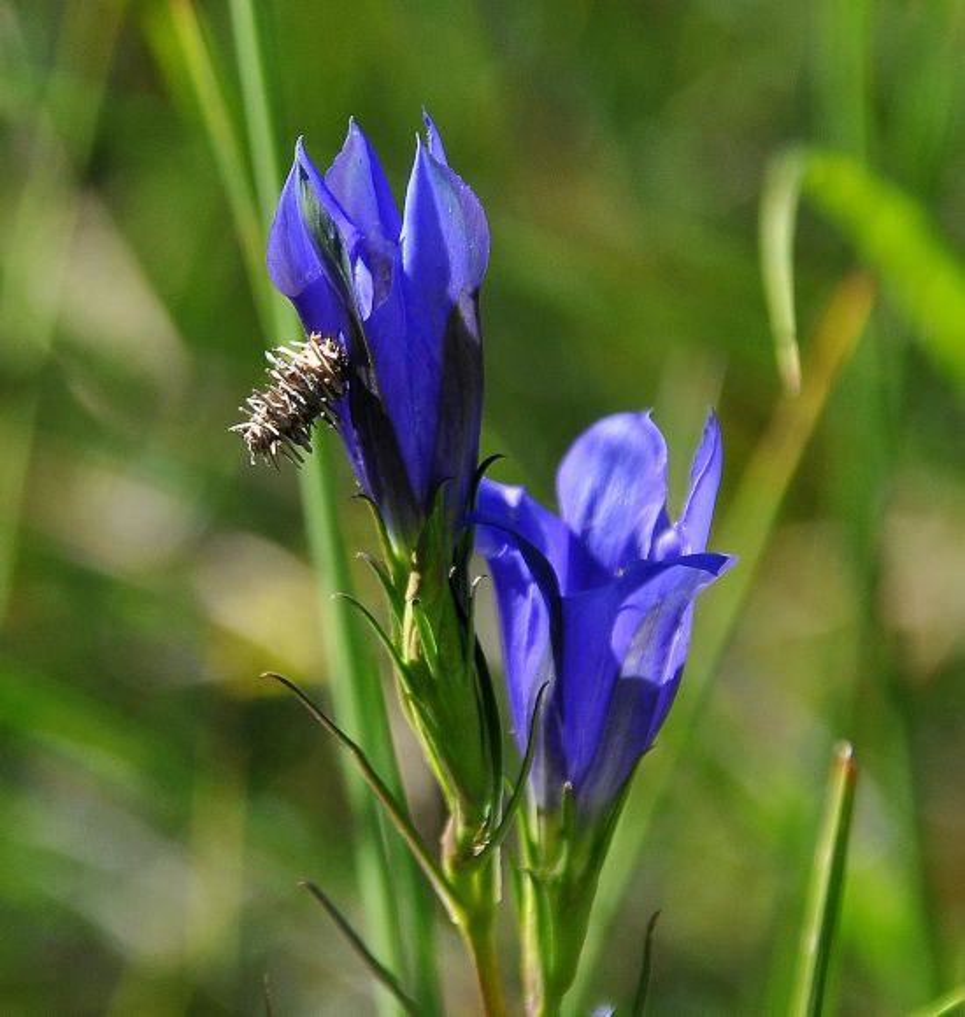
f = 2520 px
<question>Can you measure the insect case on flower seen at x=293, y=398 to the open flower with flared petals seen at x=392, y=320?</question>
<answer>Straight line: 9 mm.</answer>
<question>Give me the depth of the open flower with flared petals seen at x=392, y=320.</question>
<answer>The camera is 181 mm from the open flower with flared petals seen at x=392, y=320.</answer>
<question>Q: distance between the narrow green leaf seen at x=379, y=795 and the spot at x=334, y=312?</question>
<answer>My estimate is 35 mm.</answer>
